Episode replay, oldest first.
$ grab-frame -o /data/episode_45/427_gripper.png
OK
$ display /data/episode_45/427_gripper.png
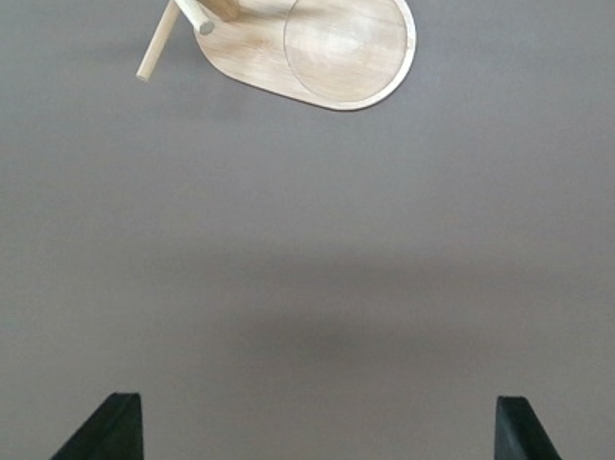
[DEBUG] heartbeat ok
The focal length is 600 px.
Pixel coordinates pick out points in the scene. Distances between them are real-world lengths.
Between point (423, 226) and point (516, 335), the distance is fifteen centimetres.
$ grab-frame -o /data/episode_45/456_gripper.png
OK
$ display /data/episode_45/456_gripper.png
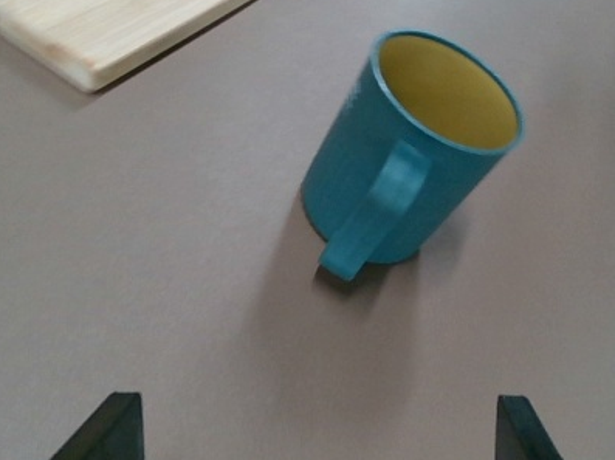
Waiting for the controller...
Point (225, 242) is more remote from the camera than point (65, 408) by seven centimetres.
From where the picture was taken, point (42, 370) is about twenty-three centimetres away.
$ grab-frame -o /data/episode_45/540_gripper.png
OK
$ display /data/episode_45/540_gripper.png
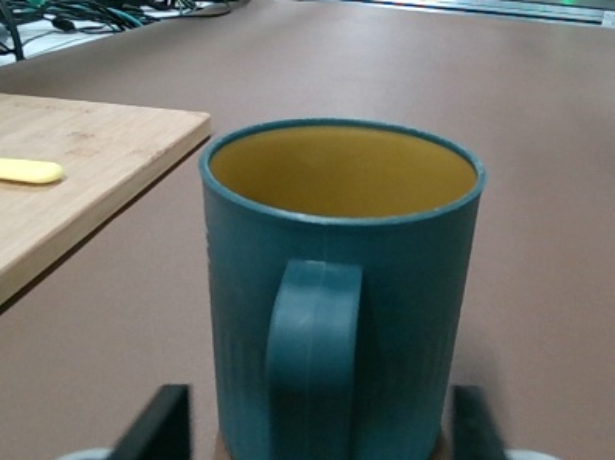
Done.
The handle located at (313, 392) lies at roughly thirteen centimetres from the camera.
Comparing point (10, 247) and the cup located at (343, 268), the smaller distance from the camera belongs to the cup located at (343, 268).
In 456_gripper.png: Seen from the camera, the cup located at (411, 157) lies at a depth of twenty-five centimetres.
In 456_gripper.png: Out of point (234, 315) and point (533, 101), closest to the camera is point (234, 315).
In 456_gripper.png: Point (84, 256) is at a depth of twenty-six centimetres.
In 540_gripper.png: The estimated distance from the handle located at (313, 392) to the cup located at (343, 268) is three centimetres.
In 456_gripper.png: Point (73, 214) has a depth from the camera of twenty-seven centimetres.
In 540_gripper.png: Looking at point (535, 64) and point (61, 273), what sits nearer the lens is point (61, 273).
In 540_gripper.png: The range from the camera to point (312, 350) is twelve centimetres.
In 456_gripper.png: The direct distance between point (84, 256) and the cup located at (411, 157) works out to fourteen centimetres.
